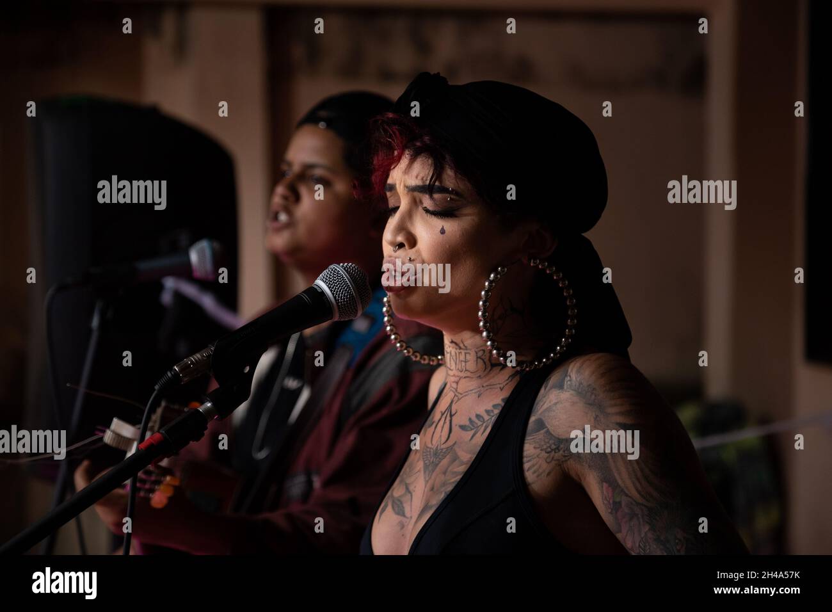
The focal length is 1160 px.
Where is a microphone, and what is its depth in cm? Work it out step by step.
Position in the image: (281, 323)
Edge pixels: (171, 381), (366, 278)
Size in pixels = sqrt((366 - 171)^2 + (381 - 278)^2) = 221 px
Physical size: about 20.8 cm
Distance from the camera = focal length * physical size / size in pixels = 1160 * 20.8 / 221 = 109.2 cm
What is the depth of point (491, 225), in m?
1.14
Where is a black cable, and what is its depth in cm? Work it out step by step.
Position in the image: (56, 385)
Edge pixels: (50, 287), (80, 552)
Size in pixels = sqrt((80 - 50)^2 + (552 - 287)^2) = 267 px
Physical size: about 36.3 cm
Distance from the camera = focal length * physical size / size in pixels = 1160 * 36.3 / 267 = 157.7 cm
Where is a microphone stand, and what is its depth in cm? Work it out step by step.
Position in the image: (75, 410)
Edge pixels: (48, 553), (98, 298)
Size in pixels = sqrt((98 - 48)^2 + (553 - 298)^2) = 260 px
Physical size: about 33.6 cm
Distance from the camera = focal length * physical size / size in pixels = 1160 * 33.6 / 260 = 149.9 cm
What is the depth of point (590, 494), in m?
1.10
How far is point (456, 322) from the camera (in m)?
1.17
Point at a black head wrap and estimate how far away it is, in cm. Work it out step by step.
Position in the image: (536, 172)
Edge pixels: (436, 72), (631, 340)
Size in pixels = sqrt((631 - 436)^2 + (340 - 72)^2) = 331 px
Physical size: about 32.1 cm
Distance from the camera = focal length * physical size / size in pixels = 1160 * 32.1 / 331 = 112.5 cm
